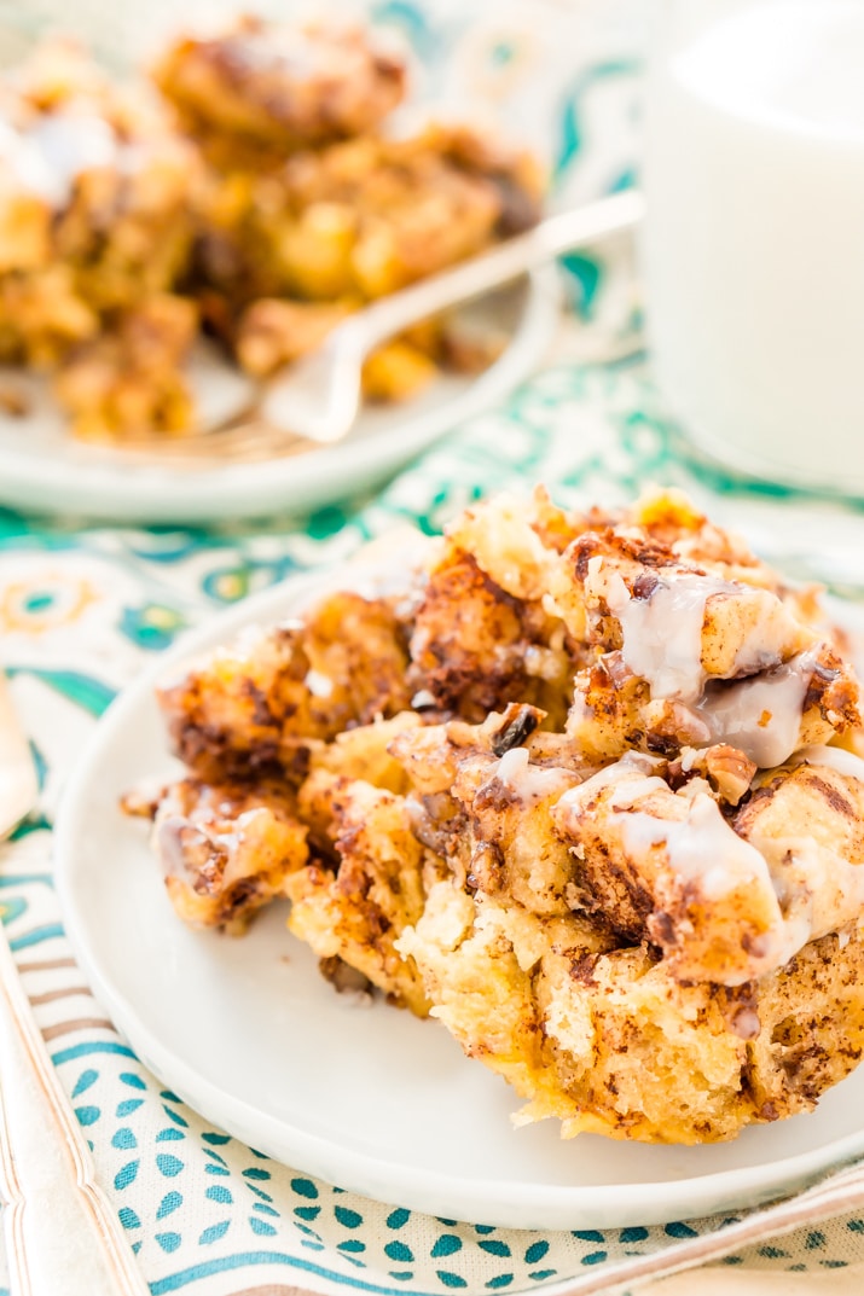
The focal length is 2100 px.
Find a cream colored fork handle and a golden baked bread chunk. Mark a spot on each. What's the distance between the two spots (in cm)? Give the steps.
Cream colored fork handle: pixel (494, 267), depth ≈ 58.3 cm
Golden baked bread chunk: pixel (278, 88), depth ≈ 58.4 cm
Gap in the image plane ≈ 7.8 cm
Depth gap = 58.4 − 58.3 = 0.1 cm
Total distance = √(gap in the image plane² + depth gap²) = √(7.8² + 0.1²) = 7.8 cm
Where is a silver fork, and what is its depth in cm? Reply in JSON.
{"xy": [349, 344], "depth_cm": 56.1}
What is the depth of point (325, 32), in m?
0.608
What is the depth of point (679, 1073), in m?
0.355
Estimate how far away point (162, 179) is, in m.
0.562
